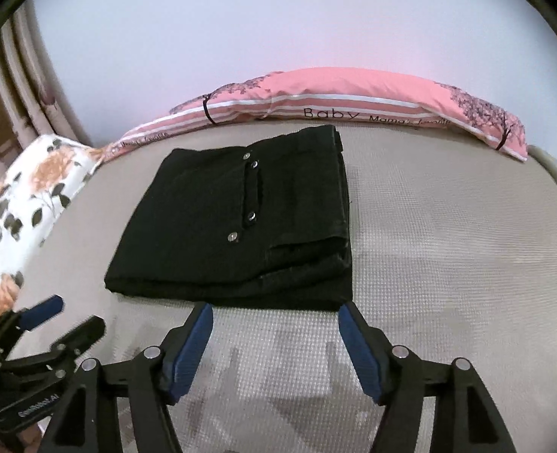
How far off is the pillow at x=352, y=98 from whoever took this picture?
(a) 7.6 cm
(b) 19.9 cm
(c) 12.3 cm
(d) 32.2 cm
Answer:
(d) 32.2 cm
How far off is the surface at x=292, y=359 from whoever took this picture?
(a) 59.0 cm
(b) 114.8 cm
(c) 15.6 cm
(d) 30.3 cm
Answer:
(c) 15.6 cm
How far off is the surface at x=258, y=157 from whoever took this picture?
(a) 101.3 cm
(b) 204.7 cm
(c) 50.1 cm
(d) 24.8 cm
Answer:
(d) 24.8 cm
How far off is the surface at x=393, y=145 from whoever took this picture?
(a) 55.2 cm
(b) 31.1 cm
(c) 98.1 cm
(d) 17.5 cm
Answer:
(b) 31.1 cm
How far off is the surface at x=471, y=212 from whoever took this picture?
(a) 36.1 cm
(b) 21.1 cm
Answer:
(b) 21.1 cm
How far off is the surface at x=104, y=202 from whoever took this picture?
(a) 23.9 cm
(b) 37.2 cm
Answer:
(b) 37.2 cm
